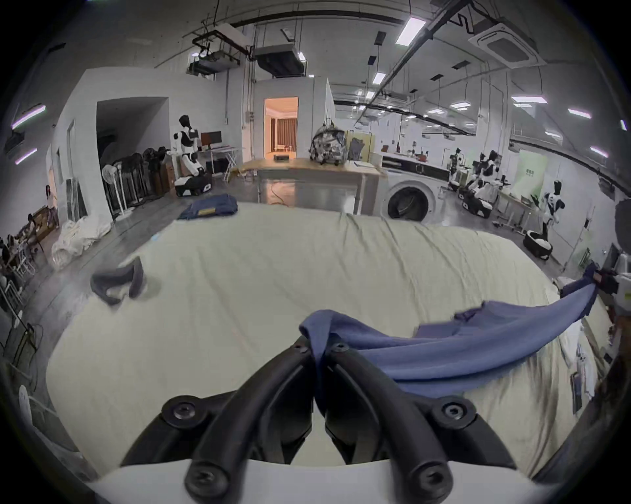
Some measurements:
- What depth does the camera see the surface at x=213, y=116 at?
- It's roughly 396.6 cm from the lens.
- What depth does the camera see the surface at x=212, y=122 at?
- It's roughly 401.0 cm from the lens.
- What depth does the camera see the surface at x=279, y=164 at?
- It's roughly 112.8 cm from the lens.
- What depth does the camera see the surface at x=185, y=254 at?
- It's roughly 48.4 cm from the lens.
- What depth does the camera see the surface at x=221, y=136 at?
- It's roughly 427.5 cm from the lens.
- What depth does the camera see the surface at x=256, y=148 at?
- It's roughly 543.9 cm from the lens.
